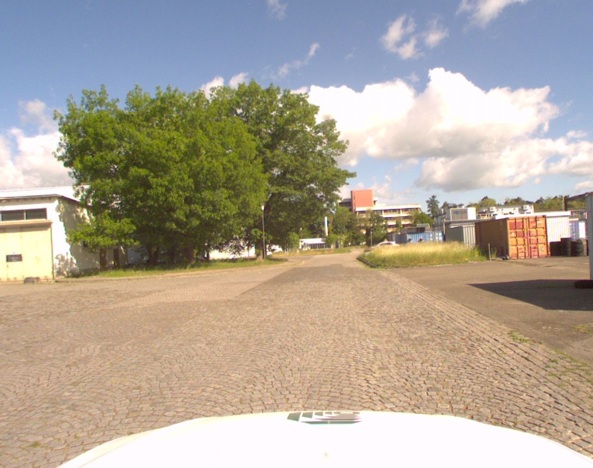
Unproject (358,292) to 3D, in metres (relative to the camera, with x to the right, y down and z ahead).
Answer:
(1.99, 1.85, 14.12)

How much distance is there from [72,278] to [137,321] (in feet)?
77.9

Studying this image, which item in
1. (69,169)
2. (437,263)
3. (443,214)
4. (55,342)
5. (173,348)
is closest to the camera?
(173,348)

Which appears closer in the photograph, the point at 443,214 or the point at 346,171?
the point at 346,171

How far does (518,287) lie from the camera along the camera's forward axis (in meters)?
12.8

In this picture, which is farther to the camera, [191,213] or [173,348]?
[191,213]

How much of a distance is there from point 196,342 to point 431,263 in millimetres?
21106

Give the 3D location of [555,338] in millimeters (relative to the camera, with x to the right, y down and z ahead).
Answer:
(3910, 1550, 6502)

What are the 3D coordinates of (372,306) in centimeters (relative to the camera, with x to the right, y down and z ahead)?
(190, 178, 1084)

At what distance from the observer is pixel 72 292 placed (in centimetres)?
2067

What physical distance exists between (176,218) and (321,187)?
60.6ft

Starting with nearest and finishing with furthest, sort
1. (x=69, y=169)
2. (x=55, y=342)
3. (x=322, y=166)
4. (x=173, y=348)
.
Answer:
1. (x=173, y=348)
2. (x=55, y=342)
3. (x=69, y=169)
4. (x=322, y=166)

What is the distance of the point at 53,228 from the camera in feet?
100

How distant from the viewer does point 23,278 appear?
3083 centimetres

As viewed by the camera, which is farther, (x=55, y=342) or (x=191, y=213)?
(x=191, y=213)

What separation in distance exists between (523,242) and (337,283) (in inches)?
591

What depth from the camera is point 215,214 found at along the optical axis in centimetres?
2950

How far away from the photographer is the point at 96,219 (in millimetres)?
30328

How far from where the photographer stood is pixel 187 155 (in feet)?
97.5

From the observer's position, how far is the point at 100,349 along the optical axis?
23.8ft

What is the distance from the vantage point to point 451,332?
24.4ft

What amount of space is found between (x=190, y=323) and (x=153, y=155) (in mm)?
21441

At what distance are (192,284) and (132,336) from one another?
13.6 meters
